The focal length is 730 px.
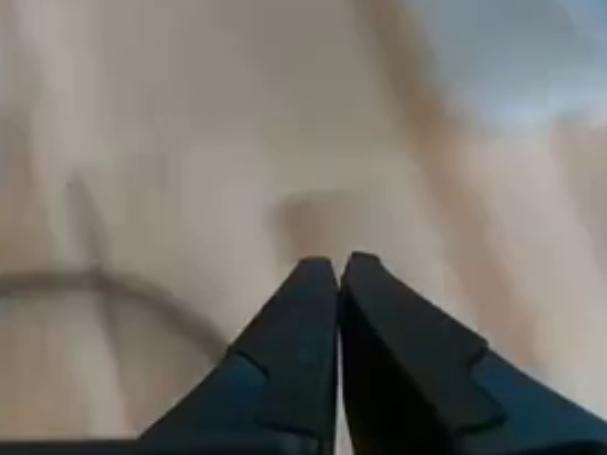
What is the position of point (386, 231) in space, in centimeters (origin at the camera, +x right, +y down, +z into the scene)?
(2.2, 0.1, 19.8)

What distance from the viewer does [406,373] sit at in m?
0.070

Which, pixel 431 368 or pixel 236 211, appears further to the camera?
pixel 236 211

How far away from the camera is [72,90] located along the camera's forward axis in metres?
0.187

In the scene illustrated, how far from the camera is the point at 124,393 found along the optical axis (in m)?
0.179

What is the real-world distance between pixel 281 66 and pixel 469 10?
5.5 cm

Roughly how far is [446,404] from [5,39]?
0.541 feet

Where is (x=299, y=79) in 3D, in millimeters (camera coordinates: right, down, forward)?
(-1, -41, 200)

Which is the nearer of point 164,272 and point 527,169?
point 164,272

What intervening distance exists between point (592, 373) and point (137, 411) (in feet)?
0.398

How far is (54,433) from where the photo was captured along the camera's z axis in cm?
17.4

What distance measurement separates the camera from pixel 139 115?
19.0cm

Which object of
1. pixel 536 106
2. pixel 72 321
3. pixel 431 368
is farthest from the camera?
pixel 536 106

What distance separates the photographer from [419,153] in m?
0.204

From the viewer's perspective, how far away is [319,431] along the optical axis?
0.195 feet

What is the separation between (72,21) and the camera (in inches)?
7.47

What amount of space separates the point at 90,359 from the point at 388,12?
126mm

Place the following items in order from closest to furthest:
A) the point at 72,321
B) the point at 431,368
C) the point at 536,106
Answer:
the point at 431,368
the point at 72,321
the point at 536,106

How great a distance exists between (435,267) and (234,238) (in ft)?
0.181

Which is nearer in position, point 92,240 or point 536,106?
point 92,240

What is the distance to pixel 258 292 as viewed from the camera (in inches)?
7.45

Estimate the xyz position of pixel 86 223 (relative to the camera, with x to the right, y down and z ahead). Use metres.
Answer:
(-0.055, -0.001, 0.183)

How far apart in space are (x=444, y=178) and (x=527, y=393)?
14.2cm
